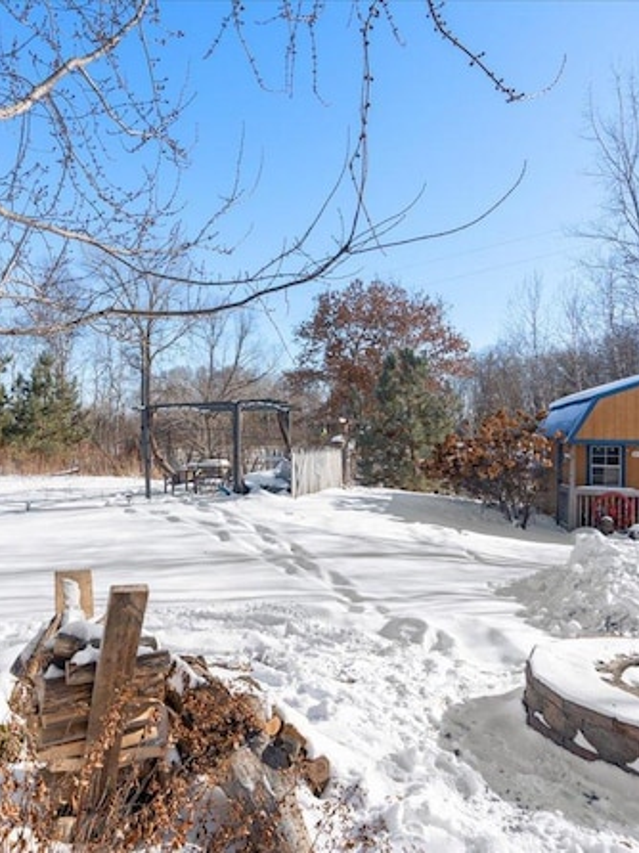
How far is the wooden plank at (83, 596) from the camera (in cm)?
296.7
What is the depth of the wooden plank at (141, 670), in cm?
216.4
